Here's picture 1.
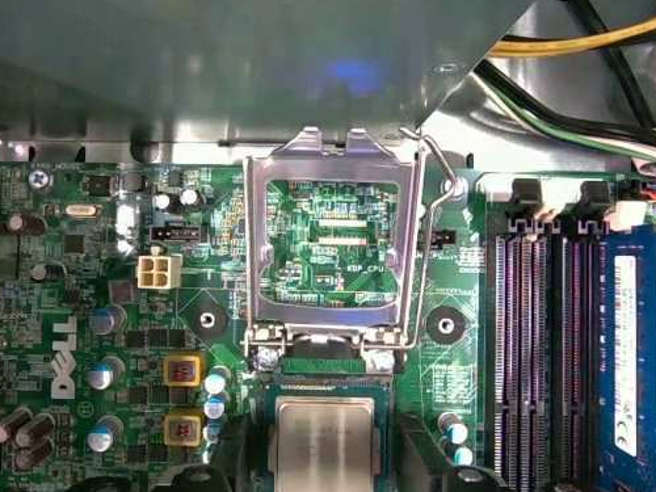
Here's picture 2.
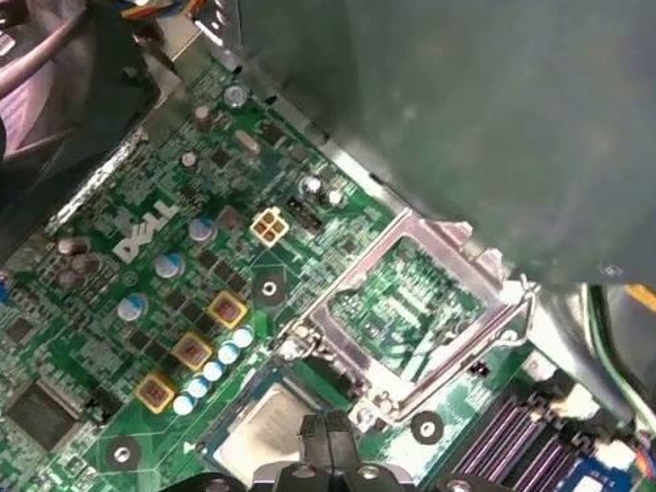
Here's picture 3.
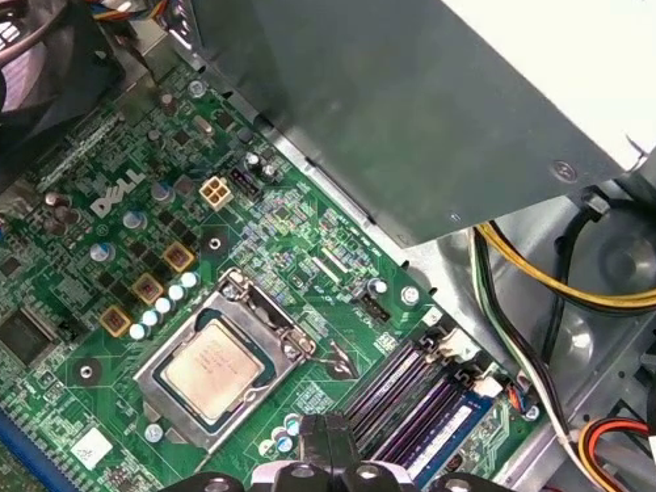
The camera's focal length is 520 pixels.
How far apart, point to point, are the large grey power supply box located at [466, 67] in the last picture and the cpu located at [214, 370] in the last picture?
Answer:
15.7cm
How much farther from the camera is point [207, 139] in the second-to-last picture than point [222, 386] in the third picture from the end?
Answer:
2.8cm
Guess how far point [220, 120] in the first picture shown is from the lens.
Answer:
14.2cm
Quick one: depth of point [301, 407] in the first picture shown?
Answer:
15.8cm
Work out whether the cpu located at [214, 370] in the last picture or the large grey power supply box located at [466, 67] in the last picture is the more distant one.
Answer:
the cpu
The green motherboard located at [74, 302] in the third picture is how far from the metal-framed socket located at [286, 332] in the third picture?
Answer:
9.1cm
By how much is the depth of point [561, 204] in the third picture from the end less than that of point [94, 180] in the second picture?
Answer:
2.3cm
